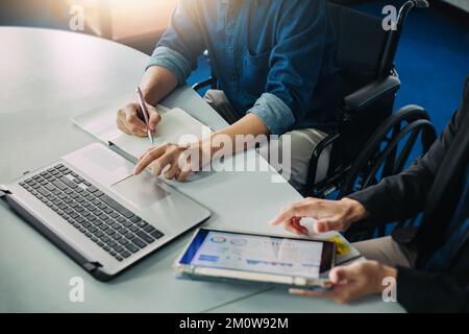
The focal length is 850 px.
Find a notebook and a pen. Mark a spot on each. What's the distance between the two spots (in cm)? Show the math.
Notebook: pixel (134, 144), depth ≈ 170.9 cm
Pen: pixel (145, 114), depth ≈ 174.6 cm
Gap in the image plane ≈ 6.5 cm
Depth gap = 174.6 - 170.9 = 3.7 cm
Straight-line distance = sqrt(gap in the image plane^2 + depth gap^2) = sqrt(6.5^2 + 3.7^2) = 7.5 cm
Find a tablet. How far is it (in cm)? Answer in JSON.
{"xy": [255, 258], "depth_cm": 139.9}
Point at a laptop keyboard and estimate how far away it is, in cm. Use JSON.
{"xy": [92, 212], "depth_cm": 151.5}
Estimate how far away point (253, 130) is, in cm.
176.8
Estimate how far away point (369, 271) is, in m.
1.375
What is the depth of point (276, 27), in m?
1.870
